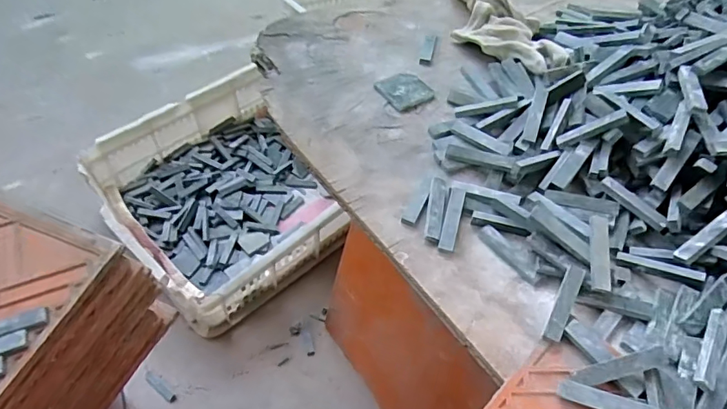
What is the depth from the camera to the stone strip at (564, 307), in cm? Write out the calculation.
Edges: (578, 266), (550, 340)
Real span across the view ≈ 5.8 cm
Span in the image = √((578 − 550)² + (340 − 266)²) = 79 px
Focal length ≈ 500 px
Depth = focal length × real span ÷ span in the image = 500 × 5.8 ÷ 79 = 36.7 cm
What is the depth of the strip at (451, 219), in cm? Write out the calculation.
Edges: (458, 187), (445, 251)
Real span across the view ≈ 5.6 cm
Span in the image = √((458 − 445)² + (251 − 187)²) = 65 px
Depth = focal length × real span ÷ span in the image = 500 × 5.6 ÷ 65 = 43.1 cm
